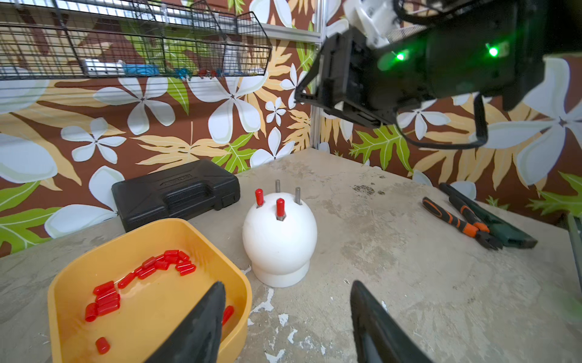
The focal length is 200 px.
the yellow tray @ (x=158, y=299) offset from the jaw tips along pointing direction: 12.5 cm
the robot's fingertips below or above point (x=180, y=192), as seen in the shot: below
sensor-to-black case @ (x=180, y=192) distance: 44.2 cm
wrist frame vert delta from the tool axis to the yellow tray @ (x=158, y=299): 19.0 cm down
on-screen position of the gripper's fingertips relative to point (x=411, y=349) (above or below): above
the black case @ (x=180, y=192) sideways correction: 23.4 cm to the left
